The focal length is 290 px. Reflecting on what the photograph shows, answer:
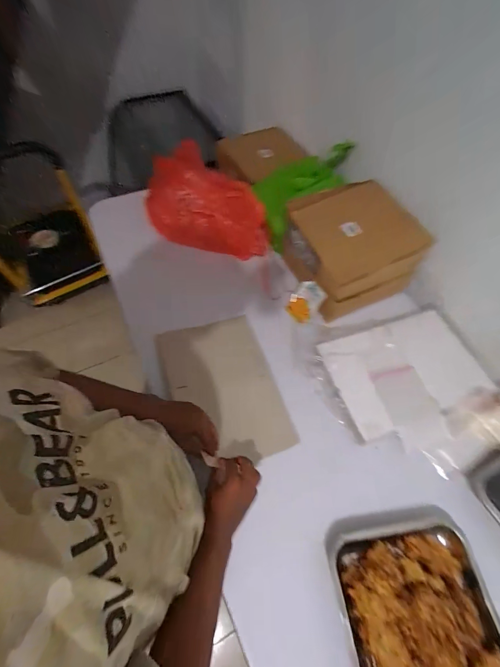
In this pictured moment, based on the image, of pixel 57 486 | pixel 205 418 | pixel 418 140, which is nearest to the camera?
pixel 57 486

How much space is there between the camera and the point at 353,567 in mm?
519

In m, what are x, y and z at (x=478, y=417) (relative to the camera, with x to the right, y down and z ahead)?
(0.499, 0.182, 0.640)

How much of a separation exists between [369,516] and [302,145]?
99.4 centimetres

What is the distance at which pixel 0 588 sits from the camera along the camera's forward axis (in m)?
0.139

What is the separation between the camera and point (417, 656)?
43.6 cm

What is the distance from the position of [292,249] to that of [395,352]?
38.3 cm

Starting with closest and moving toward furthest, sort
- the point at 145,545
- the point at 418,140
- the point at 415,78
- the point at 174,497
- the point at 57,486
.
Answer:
1. the point at 57,486
2. the point at 145,545
3. the point at 174,497
4. the point at 415,78
5. the point at 418,140

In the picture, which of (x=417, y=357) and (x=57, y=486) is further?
(x=417, y=357)

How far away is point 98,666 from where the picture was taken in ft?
0.537

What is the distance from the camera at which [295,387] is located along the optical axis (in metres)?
0.724

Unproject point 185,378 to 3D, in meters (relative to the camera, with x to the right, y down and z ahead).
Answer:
(-0.158, 0.110, 0.722)

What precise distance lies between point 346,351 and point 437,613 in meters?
0.477

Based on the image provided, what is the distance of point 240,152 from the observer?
1021mm

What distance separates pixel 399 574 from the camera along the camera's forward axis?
505mm

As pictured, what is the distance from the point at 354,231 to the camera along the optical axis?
726 millimetres

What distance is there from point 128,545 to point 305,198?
77.9 centimetres

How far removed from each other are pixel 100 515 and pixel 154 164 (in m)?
0.832

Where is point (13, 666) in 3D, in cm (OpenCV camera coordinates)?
(-10.7, 15.1, 13.3)

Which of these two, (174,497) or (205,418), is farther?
(205,418)

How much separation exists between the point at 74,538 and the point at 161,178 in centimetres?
83.5

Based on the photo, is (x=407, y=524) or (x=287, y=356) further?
(x=287, y=356)

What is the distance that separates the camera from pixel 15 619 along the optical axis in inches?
5.51
